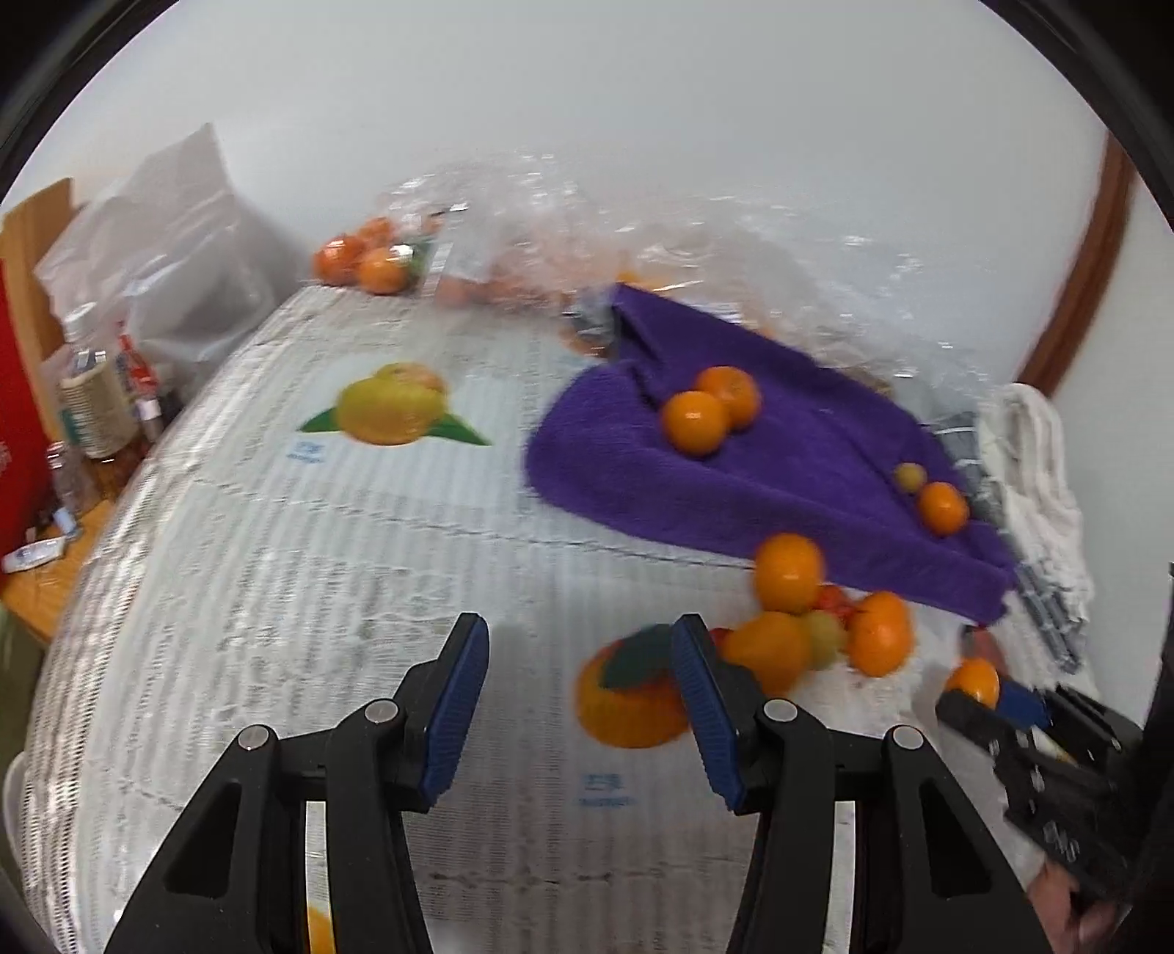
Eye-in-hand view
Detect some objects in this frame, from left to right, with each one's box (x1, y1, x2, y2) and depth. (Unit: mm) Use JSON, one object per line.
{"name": "clear plastic bag", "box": [380, 154, 990, 420], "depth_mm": 264}
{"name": "purple towel", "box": [526, 286, 1013, 623], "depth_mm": 290}
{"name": "green round fruit", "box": [802, 610, 847, 669], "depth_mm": 156}
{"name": "red small fruit", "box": [814, 583, 856, 626], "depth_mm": 173}

